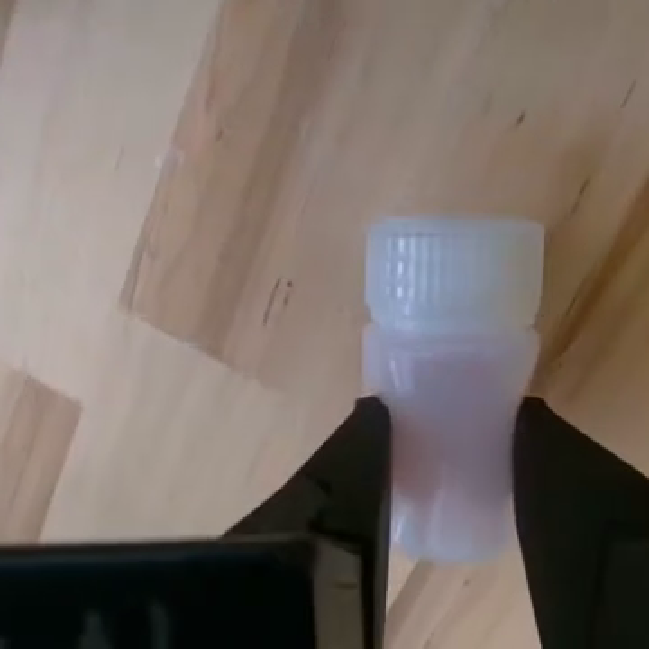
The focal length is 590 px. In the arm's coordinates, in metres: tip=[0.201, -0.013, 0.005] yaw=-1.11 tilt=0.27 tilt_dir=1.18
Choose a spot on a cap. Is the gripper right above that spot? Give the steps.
Cap: pixel (455, 273)
Spot straight below the gripper: (444, 431)
Error right in the picture ≈ 0.002 m
Error up in the picture ≈ 0.029 m
Picture right, in the arm's axes = (cos(yaw), sin(yaw)) = (cos(-1.11), sin(-1.11)) = (0.445, -0.896)
Picture up, in the arm's axes = (-sin(yaw), cos(yaw)) = (0.896, 0.445)
Move = error right × picture right + error up × picture up = 0.002 × (0.445, -0.896) + 0.029 × (0.896, 0.445) = (0.027, 0.011) m
Goal = tip + move = (0.201, -0.013) + (0.027, 0.011) = (0.228, -0.002) m
Length of the move = √(0.027² + 0.011²) = 0.029 m
Lined up (within 0.02 m)? 0.029 ≥ 0.02, so no
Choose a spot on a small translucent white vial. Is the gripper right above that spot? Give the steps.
Small translucent white vial: pixel (451, 390)
Spot straight below the gripper: (444, 431)
Error right in the picture ≈ 0.002 m
Error up in the picture ≈ 0.008 m
Picture right, in the arm's axes = (cos(yaw), sin(yaw)) = (cos(-1.11), sin(-1.11)) = (0.445, -0.896)
Picture up, in the arm's axes = (-sin(yaw), cos(yaw)) = (0.896, 0.445)
Move = error right × picture right + error up × picture up = 0.002 × (0.445, -0.896) + 0.008 × (0.896, 0.445) = (0.008, 0.002) m
Goal = tip + move = (0.201, -0.013) + (0.008, 0.002) = (0.209, -0.011) m
Length of the move = √(0.008² + 0.002²) = 0.008 m
Lined up (within 0.02 m)? 0.008 < 0.02, so yes
